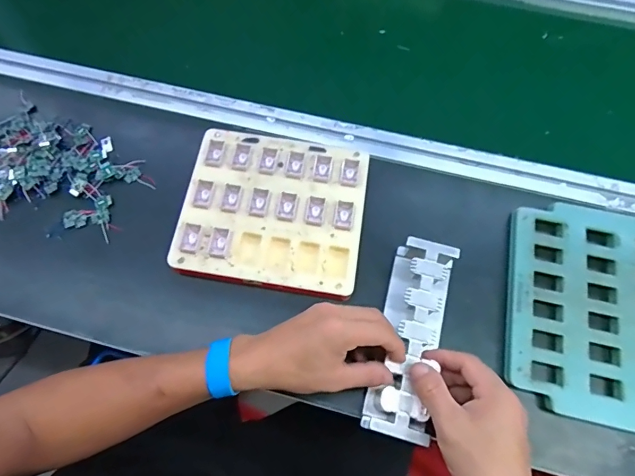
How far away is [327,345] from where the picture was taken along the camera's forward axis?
355 mm

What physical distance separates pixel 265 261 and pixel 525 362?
27.9 cm

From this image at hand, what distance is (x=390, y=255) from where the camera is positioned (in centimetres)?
47.4

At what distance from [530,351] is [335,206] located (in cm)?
24.6

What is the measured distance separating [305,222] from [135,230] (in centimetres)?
19.5

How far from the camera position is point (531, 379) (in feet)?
1.400

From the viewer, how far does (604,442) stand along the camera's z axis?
16.76 inches

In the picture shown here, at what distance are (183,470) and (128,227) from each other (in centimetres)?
26.7

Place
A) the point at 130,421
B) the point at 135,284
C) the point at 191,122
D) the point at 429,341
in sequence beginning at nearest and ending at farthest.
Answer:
the point at 130,421
the point at 429,341
the point at 135,284
the point at 191,122

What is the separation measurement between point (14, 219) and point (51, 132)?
119 mm

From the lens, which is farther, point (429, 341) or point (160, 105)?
point (160, 105)

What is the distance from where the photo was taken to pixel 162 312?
0.480 metres

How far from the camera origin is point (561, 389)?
42.6cm

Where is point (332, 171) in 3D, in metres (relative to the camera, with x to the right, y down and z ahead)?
(0.017, -0.076, 0.491)

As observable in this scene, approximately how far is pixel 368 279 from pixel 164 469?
0.275 metres

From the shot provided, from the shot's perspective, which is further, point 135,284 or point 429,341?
point 135,284

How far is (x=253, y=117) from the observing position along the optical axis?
550 millimetres

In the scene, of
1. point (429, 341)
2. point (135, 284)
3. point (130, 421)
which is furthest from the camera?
point (135, 284)

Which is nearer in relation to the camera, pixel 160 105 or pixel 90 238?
pixel 90 238

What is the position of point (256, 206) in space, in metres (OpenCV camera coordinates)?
(-0.069, -0.036, 0.473)

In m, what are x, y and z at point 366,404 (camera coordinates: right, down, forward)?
(0.046, 0.160, 0.412)

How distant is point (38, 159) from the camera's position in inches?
19.31

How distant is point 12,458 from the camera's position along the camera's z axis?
0.319 metres
